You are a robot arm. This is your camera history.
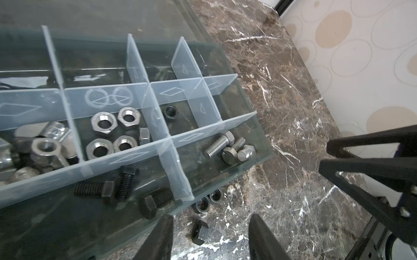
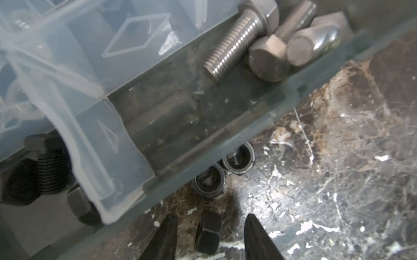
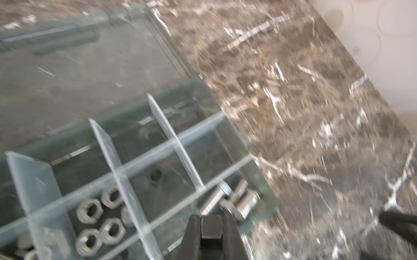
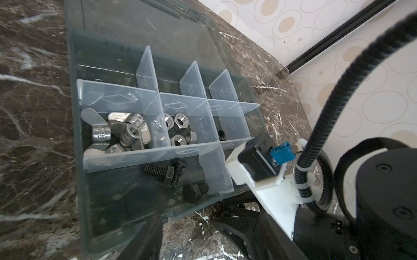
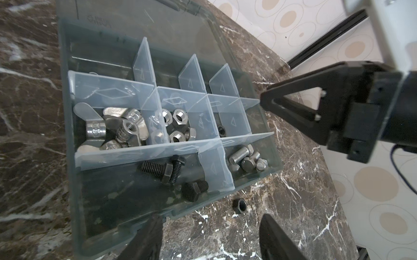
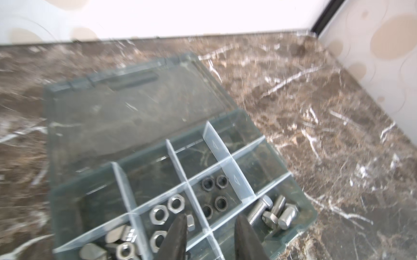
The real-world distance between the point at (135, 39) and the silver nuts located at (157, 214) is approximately 15.4 inches.
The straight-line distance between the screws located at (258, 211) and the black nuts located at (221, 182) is 2.8 inches.
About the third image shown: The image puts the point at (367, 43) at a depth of 16.9 inches.
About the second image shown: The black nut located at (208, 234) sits 3.4 inches from the camera.
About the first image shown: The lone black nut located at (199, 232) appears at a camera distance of 7.1 inches.
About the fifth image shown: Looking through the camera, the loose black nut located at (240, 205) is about 10.3 inches away.
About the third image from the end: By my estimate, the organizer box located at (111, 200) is 6.7 inches from the camera.
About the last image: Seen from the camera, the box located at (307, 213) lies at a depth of 9.4 inches.
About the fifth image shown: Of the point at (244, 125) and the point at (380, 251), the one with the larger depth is the point at (380, 251).
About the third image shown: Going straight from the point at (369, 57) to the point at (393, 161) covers 10.8 inches.
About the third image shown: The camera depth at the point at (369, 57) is 17.1 inches.
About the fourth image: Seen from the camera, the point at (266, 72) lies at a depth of 22.2 inches.
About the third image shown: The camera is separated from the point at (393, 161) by 12.5 inches.
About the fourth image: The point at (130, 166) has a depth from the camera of 7.5 inches.
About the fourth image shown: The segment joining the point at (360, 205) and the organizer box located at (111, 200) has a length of 8.2 inches.
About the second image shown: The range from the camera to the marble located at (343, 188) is 4.4 inches.
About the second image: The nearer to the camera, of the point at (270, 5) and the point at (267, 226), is the point at (270, 5).
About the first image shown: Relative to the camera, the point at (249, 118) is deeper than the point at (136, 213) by 3.4 inches.
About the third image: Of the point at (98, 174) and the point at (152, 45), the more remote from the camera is the point at (152, 45).
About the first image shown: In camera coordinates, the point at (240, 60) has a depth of 15.1 inches.
